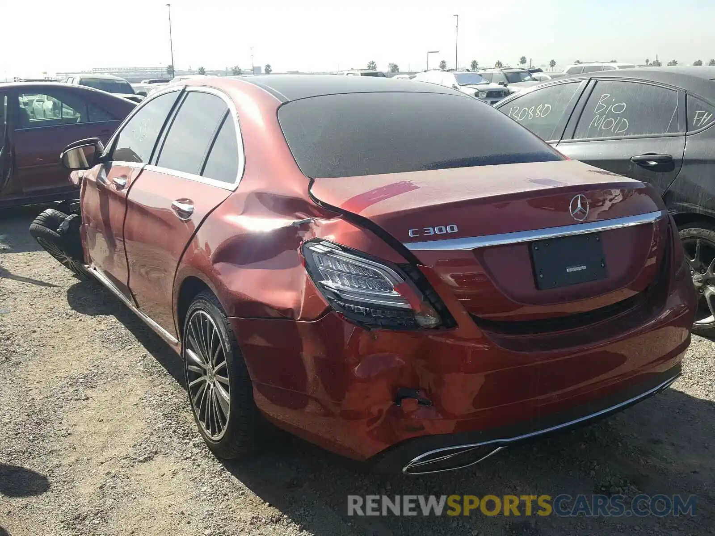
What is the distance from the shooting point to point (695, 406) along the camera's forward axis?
127 inches

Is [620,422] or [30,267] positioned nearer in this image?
[620,422]

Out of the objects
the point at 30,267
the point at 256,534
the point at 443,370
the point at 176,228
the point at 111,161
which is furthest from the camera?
the point at 30,267

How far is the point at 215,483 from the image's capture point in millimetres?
2709

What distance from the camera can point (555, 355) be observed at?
2121mm

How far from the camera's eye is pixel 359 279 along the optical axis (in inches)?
79.8

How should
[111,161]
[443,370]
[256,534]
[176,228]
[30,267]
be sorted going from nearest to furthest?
1. [443,370]
2. [256,534]
3. [176,228]
4. [111,161]
5. [30,267]

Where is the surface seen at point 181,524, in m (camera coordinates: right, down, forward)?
(-0.67, 0.98, 2.47)

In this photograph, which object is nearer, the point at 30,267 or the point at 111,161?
the point at 111,161

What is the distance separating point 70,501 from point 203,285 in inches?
40.0

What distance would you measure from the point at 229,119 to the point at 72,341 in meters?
2.12

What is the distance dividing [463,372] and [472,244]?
0.40 m

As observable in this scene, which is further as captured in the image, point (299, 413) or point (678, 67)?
point (678, 67)

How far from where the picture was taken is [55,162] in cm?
771

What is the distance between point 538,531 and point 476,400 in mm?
709

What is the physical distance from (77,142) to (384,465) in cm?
350

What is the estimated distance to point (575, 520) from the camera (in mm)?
2428

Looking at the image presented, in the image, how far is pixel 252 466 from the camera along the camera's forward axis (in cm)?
281

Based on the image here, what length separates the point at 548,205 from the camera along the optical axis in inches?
86.0

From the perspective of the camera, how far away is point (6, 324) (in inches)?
179

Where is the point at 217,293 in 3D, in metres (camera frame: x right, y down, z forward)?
(-0.54, 0.10, 2.52)

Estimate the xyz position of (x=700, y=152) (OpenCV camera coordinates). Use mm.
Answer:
(2069, -697, 3906)

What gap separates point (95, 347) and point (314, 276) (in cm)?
256
